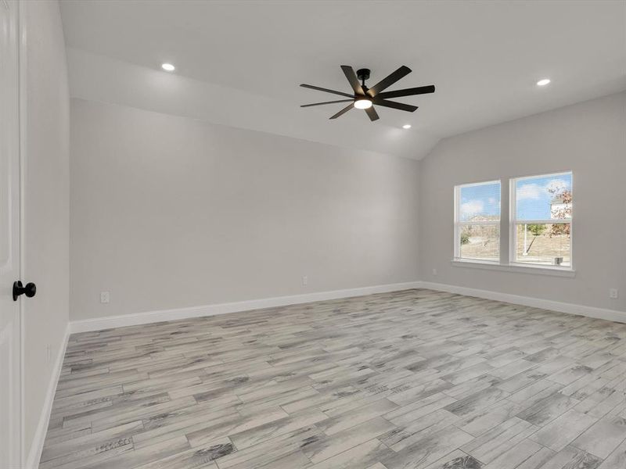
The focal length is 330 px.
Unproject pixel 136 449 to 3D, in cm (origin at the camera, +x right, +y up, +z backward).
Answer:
(-96, -117, -179)

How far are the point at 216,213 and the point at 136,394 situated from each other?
2.77 metres

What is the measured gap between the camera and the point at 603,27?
3.04m

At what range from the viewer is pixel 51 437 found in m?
1.88

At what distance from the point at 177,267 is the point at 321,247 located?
7.80 ft

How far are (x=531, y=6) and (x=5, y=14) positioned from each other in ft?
11.5

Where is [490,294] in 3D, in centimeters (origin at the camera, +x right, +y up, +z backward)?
(314, -106, -582)

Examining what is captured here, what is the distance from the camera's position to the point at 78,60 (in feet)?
11.3

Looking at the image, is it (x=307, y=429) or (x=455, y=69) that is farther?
(x=455, y=69)

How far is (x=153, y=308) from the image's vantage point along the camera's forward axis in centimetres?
428

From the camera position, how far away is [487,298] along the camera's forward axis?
585 cm

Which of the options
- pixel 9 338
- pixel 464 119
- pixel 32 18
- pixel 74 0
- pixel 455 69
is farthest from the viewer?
pixel 464 119

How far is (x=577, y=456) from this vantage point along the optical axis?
1744mm

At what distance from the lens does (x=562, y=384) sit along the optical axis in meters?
2.57

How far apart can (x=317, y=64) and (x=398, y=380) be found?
3.28 m

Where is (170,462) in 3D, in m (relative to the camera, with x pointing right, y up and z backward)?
(-0.72, -1.16, -1.67)

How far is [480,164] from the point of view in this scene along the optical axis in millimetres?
6000

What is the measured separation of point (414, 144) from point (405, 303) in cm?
319

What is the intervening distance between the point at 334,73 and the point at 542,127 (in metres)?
3.61

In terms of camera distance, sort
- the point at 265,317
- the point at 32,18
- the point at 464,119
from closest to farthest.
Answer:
the point at 32,18, the point at 265,317, the point at 464,119

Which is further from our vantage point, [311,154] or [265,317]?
[311,154]

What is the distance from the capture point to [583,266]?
15.6ft

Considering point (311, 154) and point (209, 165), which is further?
point (311, 154)
